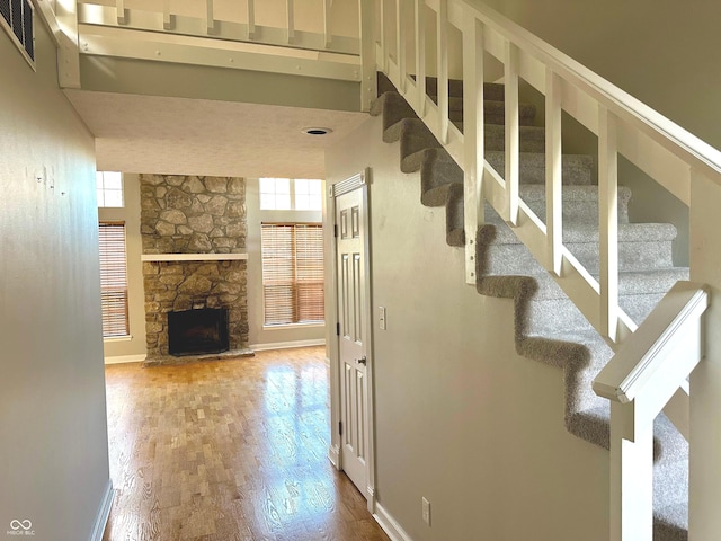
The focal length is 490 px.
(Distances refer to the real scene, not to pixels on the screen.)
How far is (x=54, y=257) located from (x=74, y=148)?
76 cm

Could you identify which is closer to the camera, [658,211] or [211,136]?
[658,211]

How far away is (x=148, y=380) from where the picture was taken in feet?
21.3

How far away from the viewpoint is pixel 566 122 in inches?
106

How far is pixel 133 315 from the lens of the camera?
7.59 meters

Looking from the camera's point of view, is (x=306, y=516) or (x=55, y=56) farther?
(x=306, y=516)

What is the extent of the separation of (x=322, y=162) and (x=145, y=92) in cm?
188

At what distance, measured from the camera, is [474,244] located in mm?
1734

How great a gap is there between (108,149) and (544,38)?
287 cm

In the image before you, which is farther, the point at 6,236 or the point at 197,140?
the point at 197,140

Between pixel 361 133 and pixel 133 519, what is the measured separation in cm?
272

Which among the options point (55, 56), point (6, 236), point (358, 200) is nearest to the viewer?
point (6, 236)

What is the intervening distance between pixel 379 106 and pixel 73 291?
1763 mm

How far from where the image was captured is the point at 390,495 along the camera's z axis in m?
2.78

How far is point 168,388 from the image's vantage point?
19.9 feet

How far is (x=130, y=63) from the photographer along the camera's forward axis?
2268 millimetres

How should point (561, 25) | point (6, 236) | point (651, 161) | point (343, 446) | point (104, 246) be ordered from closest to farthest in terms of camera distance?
point (651, 161), point (6, 236), point (561, 25), point (343, 446), point (104, 246)

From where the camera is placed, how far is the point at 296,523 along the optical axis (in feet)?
9.62

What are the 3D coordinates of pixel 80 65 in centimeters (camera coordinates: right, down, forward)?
(-126, -92, 220)

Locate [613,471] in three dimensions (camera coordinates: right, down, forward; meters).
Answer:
(0.46, 0.37, 0.90)

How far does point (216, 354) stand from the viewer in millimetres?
7688

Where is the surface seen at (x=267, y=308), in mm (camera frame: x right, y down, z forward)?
(-1598, 649, 8414)

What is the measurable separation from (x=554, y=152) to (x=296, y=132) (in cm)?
199
